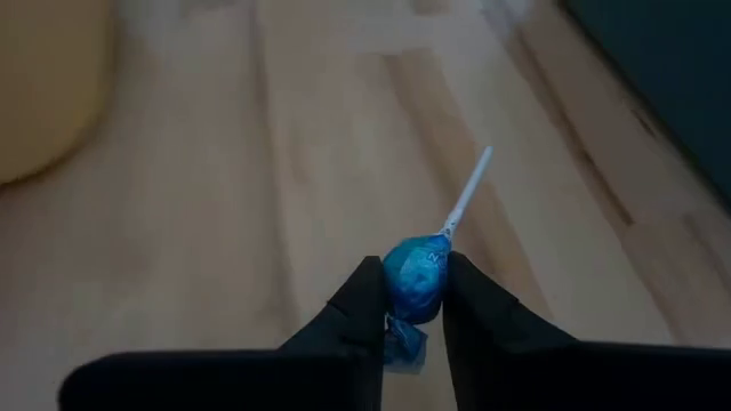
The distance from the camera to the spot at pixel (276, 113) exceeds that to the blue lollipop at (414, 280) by 90 mm.
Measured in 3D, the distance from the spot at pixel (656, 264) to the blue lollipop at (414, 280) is 120 mm.
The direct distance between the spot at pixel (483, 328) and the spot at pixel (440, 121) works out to 134 mm.
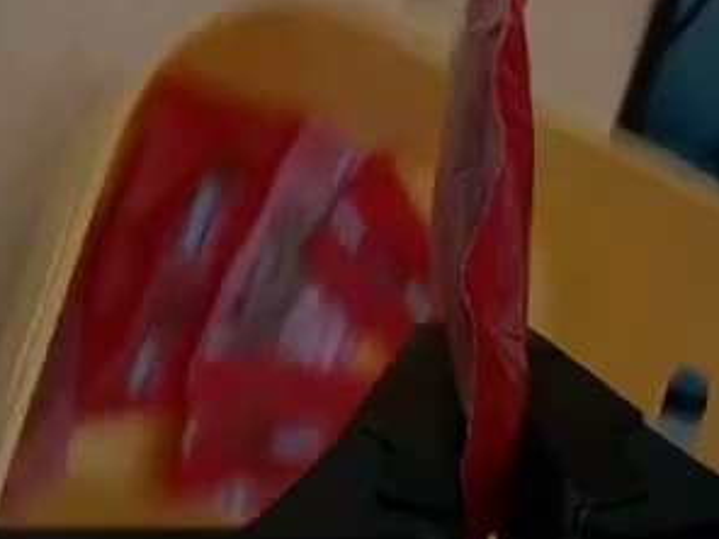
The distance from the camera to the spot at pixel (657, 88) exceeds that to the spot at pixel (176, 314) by 141 mm.
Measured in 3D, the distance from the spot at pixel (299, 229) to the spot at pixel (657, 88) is 239 mm.
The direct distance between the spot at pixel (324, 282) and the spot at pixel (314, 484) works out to 252 mm.
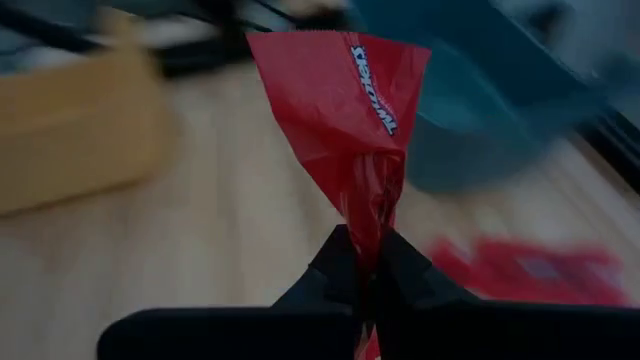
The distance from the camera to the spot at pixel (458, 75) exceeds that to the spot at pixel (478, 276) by 145 mm.
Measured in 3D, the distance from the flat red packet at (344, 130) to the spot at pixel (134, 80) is 331 mm.
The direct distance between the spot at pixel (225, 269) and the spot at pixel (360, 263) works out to 252 mm.
